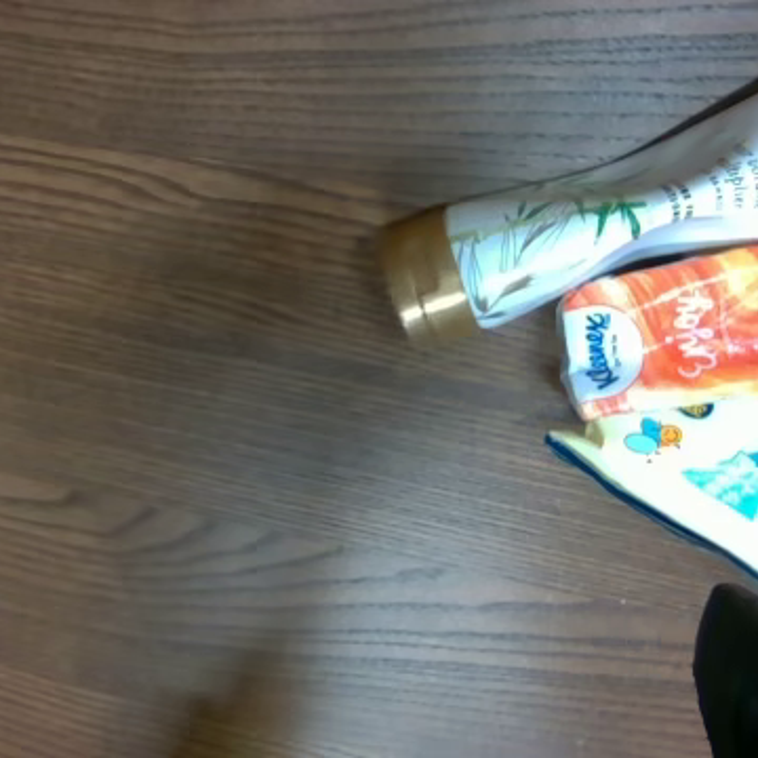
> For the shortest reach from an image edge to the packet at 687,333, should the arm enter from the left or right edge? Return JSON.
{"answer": "right"}
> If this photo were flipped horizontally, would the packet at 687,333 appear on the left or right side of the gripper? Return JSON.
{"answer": "left"}
